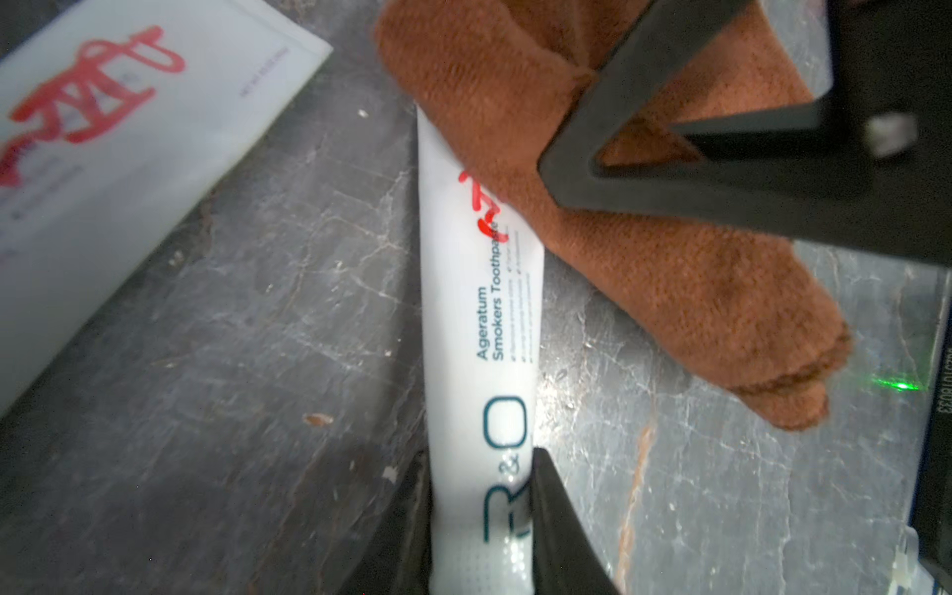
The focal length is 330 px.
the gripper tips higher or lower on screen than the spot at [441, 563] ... Higher
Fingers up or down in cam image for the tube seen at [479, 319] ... Up
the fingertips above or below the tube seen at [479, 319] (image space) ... Below
